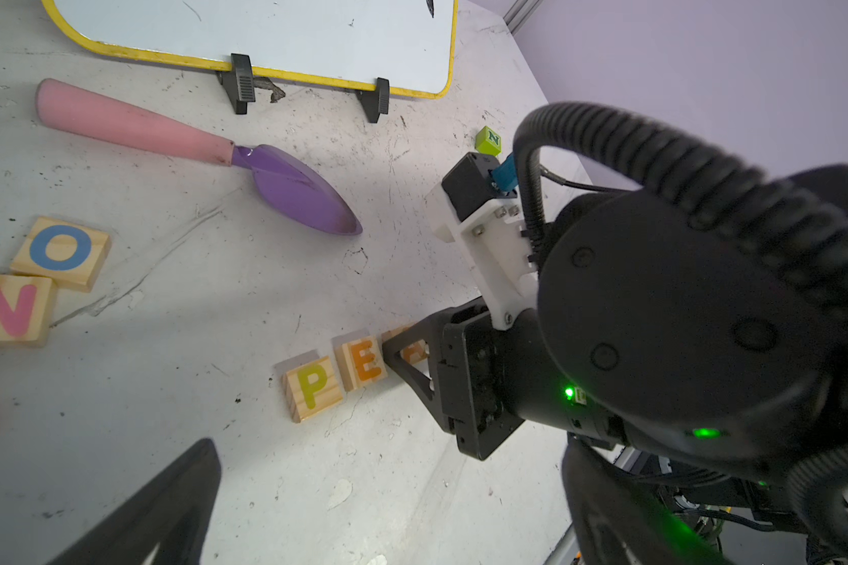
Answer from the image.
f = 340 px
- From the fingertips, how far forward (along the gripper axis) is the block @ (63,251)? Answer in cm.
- 9.8 cm
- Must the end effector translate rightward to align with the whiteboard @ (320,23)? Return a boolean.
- False
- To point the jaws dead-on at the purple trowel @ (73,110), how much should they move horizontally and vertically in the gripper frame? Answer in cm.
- 18.6 cm left and 7.4 cm up
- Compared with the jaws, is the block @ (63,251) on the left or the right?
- Left
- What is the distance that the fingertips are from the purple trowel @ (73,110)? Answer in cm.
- 25.1 cm
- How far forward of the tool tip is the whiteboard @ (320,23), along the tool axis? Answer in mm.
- 292 mm
